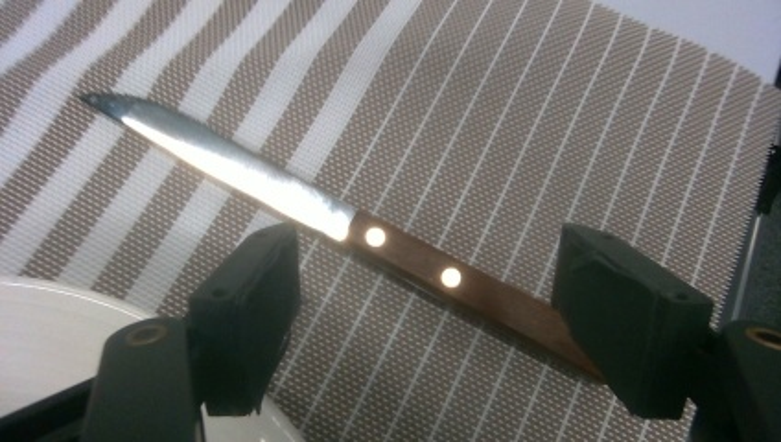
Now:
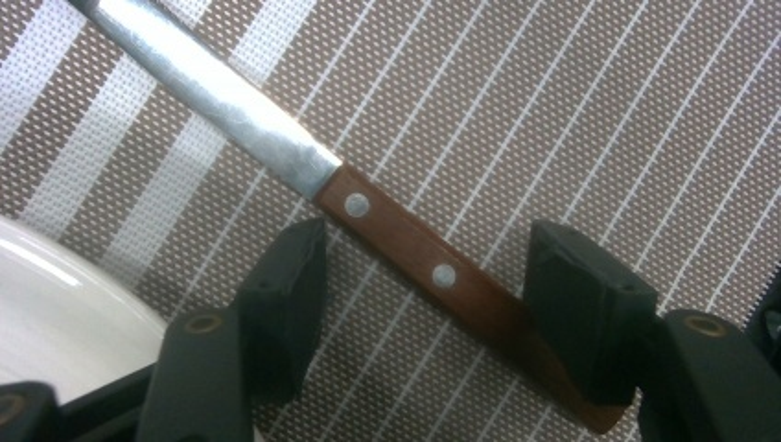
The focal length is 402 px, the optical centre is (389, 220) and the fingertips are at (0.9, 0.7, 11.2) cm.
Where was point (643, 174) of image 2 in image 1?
[607, 216]
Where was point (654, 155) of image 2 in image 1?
[612, 202]
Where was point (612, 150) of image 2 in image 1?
[579, 200]
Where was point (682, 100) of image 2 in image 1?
[624, 161]
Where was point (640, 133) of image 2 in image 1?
[598, 187]
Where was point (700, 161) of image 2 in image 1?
[648, 204]
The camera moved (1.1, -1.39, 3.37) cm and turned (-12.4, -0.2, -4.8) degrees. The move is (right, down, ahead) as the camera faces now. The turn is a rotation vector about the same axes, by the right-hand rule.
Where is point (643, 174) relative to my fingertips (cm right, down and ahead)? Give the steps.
In image 1: (607, 216)
Lens distortion: small
Without the rotation = (607, 216) rotated by (12.4, 0.2, 4.8) degrees = (617, 146)
Disparity in y = 146 - 174 = -28 px
Pixels from centre = 146 - 220 = -74 px
Depth = (focal length * move down - pixels from centre * move ahead) / disparity = (402 * (-1.39) - (-74) * 3.37) / (-28) = (-558.78 - (-249.38)) / (-28) = -309.4 / (-28) = 11.0 cm
Right of the camera = (x - centre x) * depth / focal length = (643 - 389) * 11.0 / 402 = 7.0 cm
Down from the camera = (y - centre y) * depth / focal length = (174 - 220) * 11.0 / 402 = -1.3 cm
Offset = (right, down, depth) - fingertips = (7.0, -1.3, 11.0) - (0.9, 0.7, 11.2) = (6.1, -2.0, -0.2) cm
Would closing now pinch that exact spot? no
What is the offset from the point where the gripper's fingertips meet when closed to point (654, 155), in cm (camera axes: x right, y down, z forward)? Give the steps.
In image 1: (612, 202)
Lens distortion: small
Without the rotation = (612, 202) rotated by (12.4, 0.2, 4.8) degrees = (625, 132)
Disparity in x = 625 - 654 = -29 px
Pixels from centre = 625 - 389 = 236 px
Depth = (focal length * move right - pixels from centre * move ahead) / disparity = (402 * 1.1 - 236 * 3.37) / (-29) = (442.2 - 795.32) / (-29) = -353.12 / (-29) = 12.2 cm
Right of the camera = (x - centre x) * depth / focal length = (654 - 389) * 12.2 / 402 = 8.0 cm
Down from the camera = (y - centre y) * depth / focal length = (155 - 220) * 12.2 / 402 = -2.0 cm
Offset = (right, down, depth) - fingertips = (8.0, -2.0, 12.2) - (0.9, 0.7, 11.2) = (7.1, -2.7, 1.0) cm
Would closing now pinch that exact spot? no
